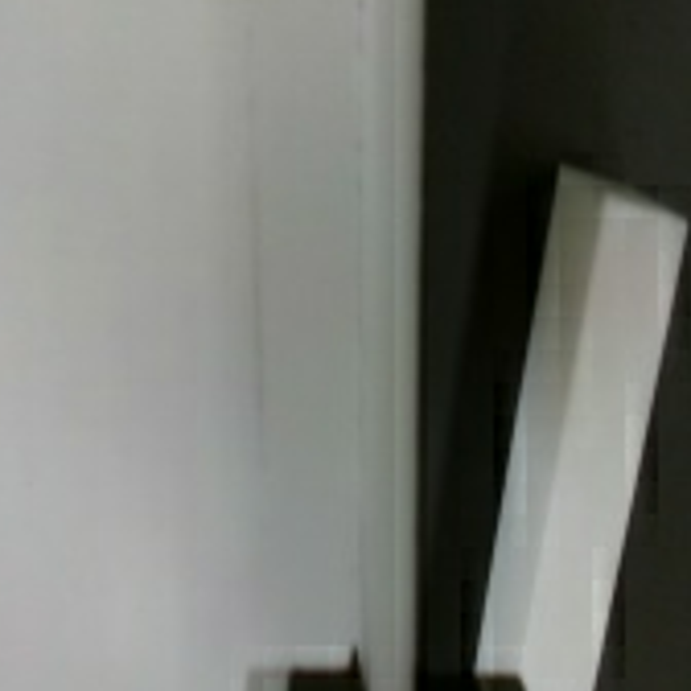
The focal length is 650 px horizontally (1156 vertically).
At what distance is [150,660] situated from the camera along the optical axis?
14.9 centimetres

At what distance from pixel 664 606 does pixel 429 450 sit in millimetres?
80

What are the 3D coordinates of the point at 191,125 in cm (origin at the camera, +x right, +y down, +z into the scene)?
(-3.2, -2.6, 13.6)

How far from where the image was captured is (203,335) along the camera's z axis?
0.141 meters

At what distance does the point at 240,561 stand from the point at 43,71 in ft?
0.236

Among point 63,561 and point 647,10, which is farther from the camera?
point 647,10

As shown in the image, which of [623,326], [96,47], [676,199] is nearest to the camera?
[96,47]

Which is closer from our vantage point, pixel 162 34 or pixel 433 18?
pixel 162 34

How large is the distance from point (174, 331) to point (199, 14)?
38 mm

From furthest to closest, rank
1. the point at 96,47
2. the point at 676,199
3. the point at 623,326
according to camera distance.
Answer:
the point at 676,199 → the point at 623,326 → the point at 96,47

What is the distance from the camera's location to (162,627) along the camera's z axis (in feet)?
0.488

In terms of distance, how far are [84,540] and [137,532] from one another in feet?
0.039

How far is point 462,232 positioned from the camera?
18.2 centimetres

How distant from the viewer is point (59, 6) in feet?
0.435

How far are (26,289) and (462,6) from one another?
0.113m

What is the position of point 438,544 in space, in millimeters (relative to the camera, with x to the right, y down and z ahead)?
(28, 34, 197)

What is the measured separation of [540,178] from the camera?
7.12 inches

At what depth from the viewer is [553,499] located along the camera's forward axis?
16.8 centimetres

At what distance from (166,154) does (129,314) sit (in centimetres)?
2.1

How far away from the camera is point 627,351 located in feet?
0.518

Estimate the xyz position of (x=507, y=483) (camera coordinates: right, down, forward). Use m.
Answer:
(0.049, 0.023, 0.194)

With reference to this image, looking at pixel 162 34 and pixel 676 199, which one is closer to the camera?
pixel 162 34

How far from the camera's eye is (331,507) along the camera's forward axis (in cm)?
14.8
